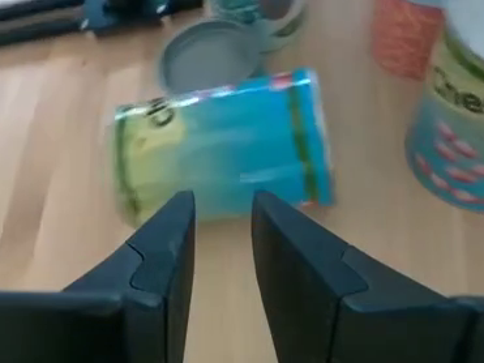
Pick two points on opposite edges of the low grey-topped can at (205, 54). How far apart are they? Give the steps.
True size ≈ 6.3 cm
Edges: (159, 64), (258, 44)
Size in pixels = √((258 - 159)² + (64 - 44)²) = 101 px
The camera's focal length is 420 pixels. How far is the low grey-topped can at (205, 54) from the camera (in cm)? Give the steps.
Depth = focal length · true size / size in pixels = 420 · 6.3 / 101 = 26.2 cm
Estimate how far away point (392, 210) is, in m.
0.211
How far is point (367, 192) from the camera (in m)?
0.219
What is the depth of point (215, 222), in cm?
23.9
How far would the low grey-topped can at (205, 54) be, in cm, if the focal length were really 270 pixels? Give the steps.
Depth = focal length · true size / size in pixels = 270 · 6.3 / 101 = 16.8 cm
